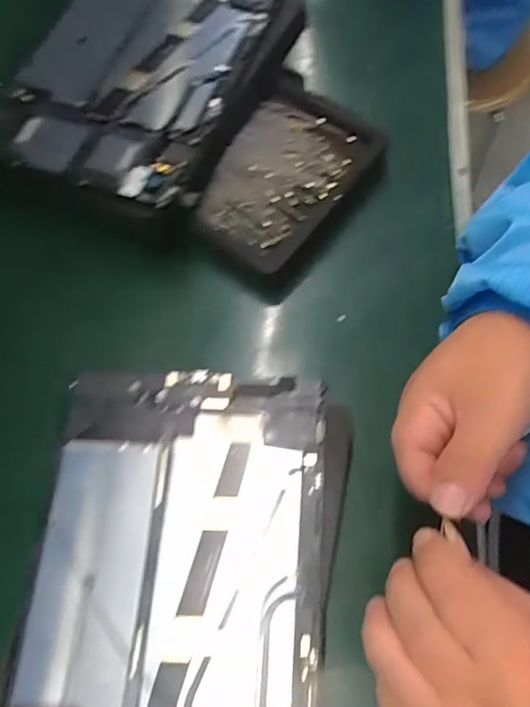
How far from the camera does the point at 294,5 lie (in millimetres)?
431

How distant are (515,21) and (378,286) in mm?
714

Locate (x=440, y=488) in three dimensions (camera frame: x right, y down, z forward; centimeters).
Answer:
(7.4, 5.7, 20.4)

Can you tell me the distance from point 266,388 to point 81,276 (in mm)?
194

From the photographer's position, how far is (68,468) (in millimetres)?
291

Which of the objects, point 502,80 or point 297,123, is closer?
point 297,123

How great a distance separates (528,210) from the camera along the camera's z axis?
269 millimetres

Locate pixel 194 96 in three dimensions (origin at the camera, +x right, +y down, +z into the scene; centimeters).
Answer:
(-4.5, -17.3, 38.4)

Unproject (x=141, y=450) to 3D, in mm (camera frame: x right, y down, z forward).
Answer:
(-68, 56, 295)

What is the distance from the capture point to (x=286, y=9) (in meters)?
0.428

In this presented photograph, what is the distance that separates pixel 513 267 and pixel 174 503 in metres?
0.209

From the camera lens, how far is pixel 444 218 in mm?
385

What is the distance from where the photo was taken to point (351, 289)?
366 mm

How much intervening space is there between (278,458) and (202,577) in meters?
0.075

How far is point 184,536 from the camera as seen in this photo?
0.272 meters

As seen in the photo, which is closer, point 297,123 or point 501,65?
point 297,123

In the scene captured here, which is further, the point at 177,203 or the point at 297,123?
the point at 297,123

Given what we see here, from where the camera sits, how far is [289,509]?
0.275m

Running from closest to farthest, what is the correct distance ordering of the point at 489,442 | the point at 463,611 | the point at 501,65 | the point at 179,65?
1. the point at 463,611
2. the point at 489,442
3. the point at 179,65
4. the point at 501,65

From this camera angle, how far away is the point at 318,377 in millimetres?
311

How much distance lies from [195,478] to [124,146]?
0.731ft

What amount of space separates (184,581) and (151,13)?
41.2cm

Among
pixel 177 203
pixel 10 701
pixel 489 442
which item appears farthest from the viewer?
pixel 177 203
